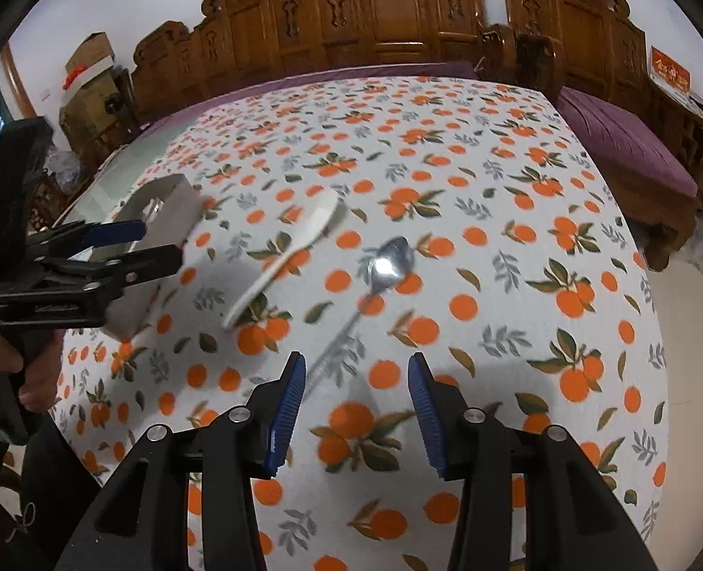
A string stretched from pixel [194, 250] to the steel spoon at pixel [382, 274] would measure 22 centimeters.
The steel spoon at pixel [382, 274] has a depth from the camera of 20 centimeters.
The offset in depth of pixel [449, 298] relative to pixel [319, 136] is -17 centimeters.
